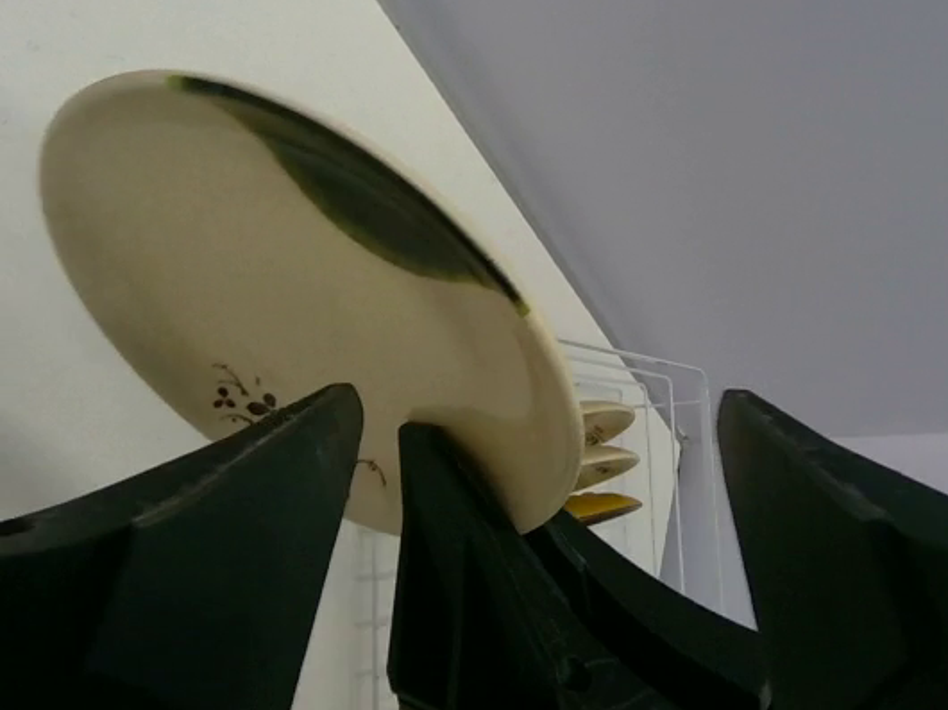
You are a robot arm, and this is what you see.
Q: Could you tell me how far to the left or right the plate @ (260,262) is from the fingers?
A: left by 7.2 cm
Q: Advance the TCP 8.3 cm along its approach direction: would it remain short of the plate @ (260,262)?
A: nope
